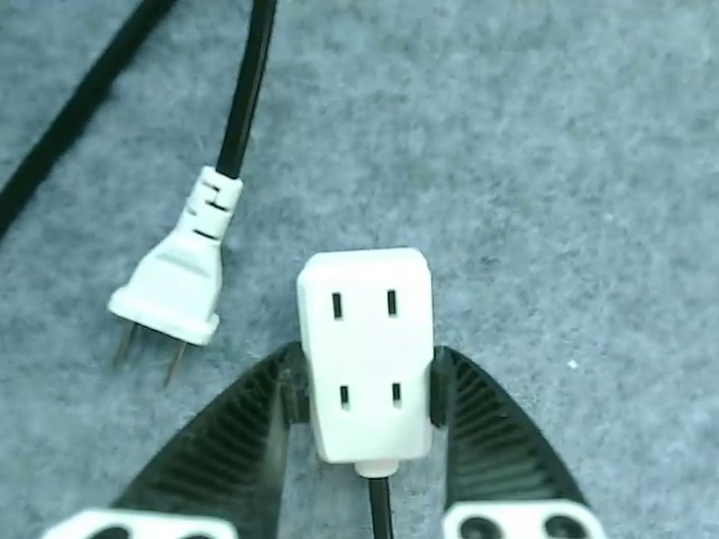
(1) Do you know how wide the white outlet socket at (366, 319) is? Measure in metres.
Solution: Roughly 0.028 m.
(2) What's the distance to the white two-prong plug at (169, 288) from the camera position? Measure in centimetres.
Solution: I'd estimate 11.3 cm.
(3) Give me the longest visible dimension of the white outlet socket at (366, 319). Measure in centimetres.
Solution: About 4.9 cm.
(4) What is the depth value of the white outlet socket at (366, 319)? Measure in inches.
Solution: I'd say 4.3 in.
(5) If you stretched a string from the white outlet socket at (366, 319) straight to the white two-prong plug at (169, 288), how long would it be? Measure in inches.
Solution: Best guess: 1.8 in.
